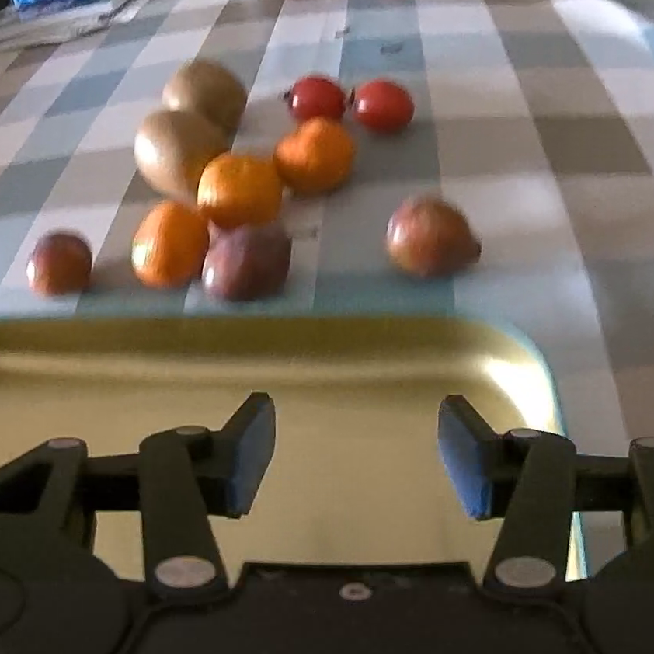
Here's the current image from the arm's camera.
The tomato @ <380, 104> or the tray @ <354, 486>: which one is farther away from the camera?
the tomato

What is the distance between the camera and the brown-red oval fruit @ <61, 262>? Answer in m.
0.268 m

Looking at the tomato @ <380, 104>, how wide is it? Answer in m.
0.037 m

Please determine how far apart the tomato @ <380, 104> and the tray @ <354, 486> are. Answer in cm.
22.2 cm

